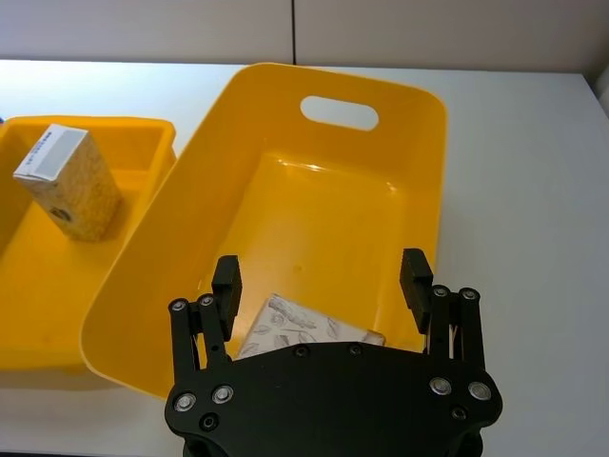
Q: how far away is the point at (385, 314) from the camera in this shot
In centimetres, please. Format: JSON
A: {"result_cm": 35.7}
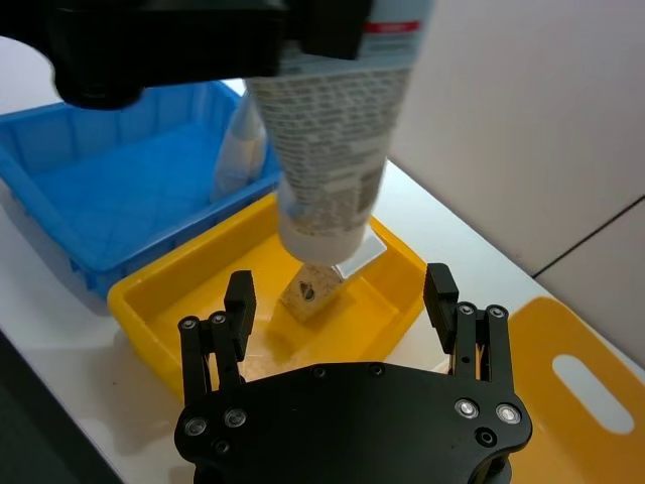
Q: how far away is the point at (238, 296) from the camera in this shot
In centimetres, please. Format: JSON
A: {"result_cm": 16.7}
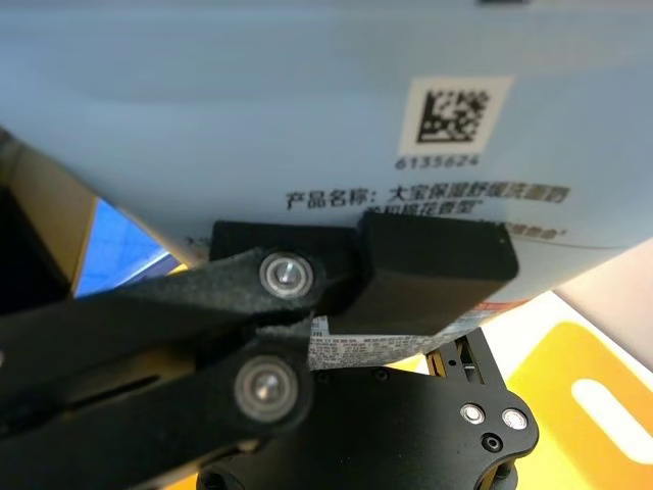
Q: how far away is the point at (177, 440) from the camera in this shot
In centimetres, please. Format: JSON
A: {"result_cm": 5.7}
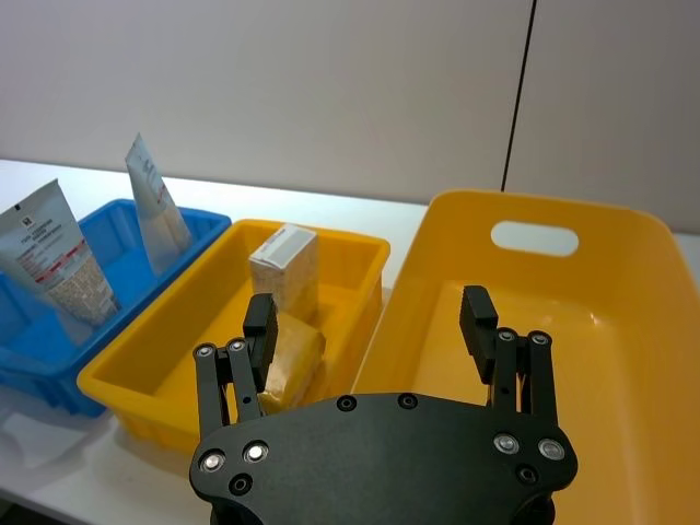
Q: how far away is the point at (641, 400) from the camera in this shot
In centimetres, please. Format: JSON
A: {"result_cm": 34.7}
